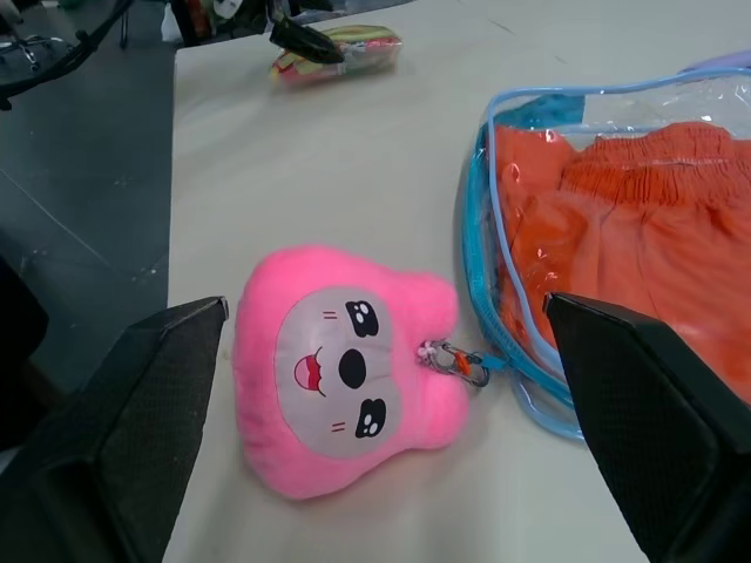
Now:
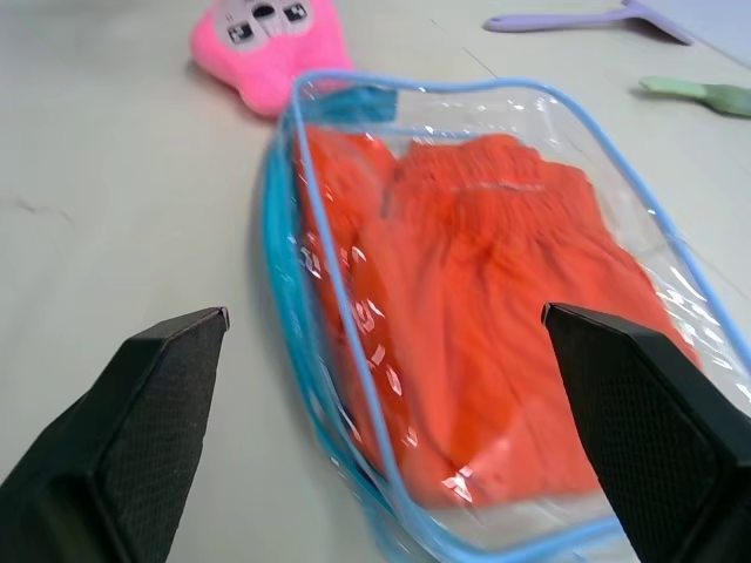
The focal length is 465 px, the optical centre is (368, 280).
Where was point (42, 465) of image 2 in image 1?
on the gripper
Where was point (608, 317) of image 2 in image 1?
on the gripper
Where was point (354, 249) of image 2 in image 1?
moved
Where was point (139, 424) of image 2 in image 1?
on the gripper
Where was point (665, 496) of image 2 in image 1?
on the gripper
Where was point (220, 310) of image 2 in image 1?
on the gripper
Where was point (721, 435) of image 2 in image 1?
on the gripper
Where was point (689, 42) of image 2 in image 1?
out of view
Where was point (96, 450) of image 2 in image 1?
on the gripper
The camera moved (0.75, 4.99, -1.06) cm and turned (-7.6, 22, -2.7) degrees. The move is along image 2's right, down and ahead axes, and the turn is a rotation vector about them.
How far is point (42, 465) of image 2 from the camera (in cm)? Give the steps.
In image 1: it moves with the camera, so can't triangulate
Depth ~ 5.5 cm
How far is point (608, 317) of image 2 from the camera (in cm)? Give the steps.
In image 1: it moves with the camera, so can't triangulate
Depth ~ 8.4 cm
